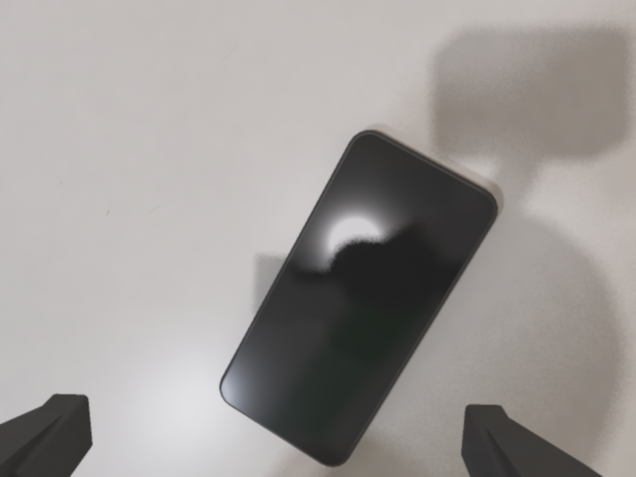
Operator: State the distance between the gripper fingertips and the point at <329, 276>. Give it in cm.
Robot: 11.2 centimeters
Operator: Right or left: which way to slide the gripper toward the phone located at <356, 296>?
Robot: Right
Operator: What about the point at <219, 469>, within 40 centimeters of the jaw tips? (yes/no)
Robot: Yes
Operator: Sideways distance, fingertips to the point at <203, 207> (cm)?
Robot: 4.7 centimeters left
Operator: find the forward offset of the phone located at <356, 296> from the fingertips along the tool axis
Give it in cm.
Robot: 10.8 centimeters
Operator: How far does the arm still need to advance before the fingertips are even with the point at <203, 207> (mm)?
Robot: 134 millimeters
